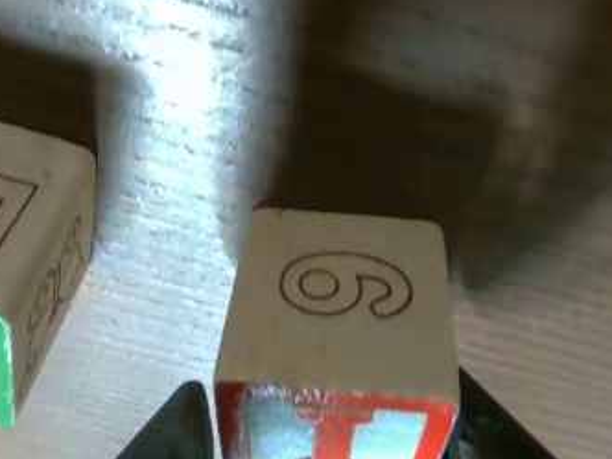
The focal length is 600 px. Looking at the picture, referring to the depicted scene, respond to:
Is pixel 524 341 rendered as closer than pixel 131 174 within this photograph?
No

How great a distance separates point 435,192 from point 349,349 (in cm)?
2.7

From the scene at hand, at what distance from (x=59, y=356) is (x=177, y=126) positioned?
7.1cm

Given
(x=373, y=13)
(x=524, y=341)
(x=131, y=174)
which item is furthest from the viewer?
(x=524, y=341)

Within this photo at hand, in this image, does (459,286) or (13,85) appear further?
(459,286)

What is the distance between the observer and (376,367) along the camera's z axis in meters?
0.075

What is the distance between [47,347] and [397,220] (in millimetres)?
56

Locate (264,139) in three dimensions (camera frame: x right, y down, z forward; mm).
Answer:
(-6, -13, 83)

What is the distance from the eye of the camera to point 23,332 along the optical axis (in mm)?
75

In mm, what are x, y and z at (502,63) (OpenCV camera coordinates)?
(24, -20, 72)

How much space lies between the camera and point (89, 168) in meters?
0.086

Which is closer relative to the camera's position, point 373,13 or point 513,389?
point 373,13

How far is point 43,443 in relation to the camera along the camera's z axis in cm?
16.1

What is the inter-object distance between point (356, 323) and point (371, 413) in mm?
11

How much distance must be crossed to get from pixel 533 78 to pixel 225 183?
45 mm

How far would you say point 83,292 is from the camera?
0.112 meters

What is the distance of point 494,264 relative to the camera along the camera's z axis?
0.097 metres

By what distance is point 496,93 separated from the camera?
75 mm

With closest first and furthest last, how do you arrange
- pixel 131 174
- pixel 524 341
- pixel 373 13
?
pixel 373 13, pixel 131 174, pixel 524 341

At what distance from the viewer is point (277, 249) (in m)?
0.087

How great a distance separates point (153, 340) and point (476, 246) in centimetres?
6.6

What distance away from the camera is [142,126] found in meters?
0.084

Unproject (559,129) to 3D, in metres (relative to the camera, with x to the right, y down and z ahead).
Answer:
(0.033, -0.013, 0.078)
